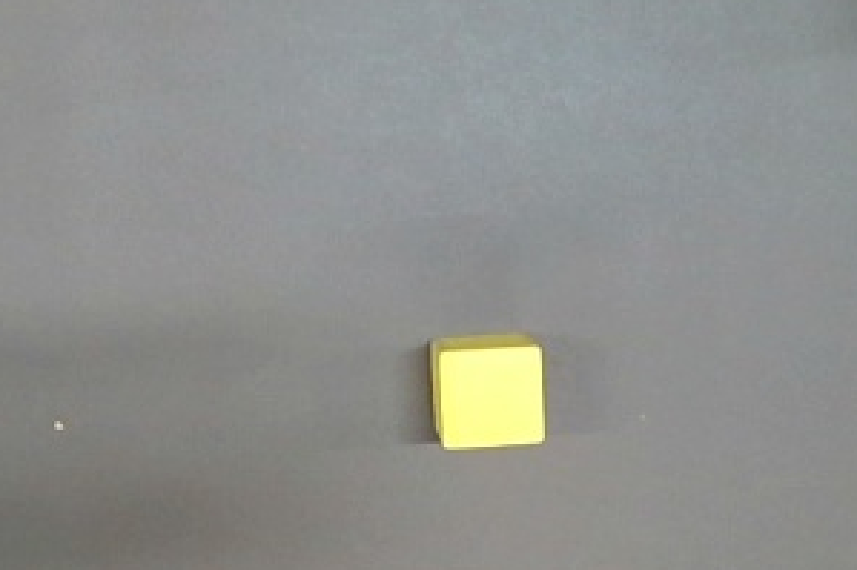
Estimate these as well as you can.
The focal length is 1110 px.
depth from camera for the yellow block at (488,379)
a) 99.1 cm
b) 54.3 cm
b
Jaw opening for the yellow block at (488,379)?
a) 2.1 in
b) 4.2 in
a
